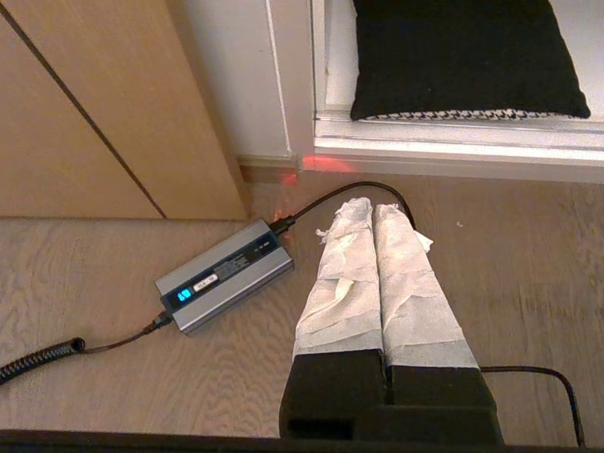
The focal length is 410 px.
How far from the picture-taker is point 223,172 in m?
0.655

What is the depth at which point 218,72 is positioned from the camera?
2.052ft

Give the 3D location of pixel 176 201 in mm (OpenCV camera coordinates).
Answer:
(-221, -44, 745)

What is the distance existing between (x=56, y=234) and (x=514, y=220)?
90.4 centimetres

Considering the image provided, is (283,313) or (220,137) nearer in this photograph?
(220,137)

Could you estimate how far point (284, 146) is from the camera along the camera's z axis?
2.592 ft

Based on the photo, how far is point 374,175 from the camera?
84.8cm

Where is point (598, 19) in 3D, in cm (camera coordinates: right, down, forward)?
(69.2, -48.4, 91.5)

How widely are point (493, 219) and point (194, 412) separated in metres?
0.649

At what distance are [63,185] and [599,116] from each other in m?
1.015

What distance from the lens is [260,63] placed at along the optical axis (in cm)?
61.1

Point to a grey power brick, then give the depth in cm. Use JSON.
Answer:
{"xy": [224, 275], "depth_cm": 71.7}

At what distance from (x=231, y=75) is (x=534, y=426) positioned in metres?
0.727

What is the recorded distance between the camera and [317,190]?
0.841 meters

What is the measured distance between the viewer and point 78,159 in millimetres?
636

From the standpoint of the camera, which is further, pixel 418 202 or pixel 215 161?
pixel 418 202

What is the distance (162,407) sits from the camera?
0.678 meters
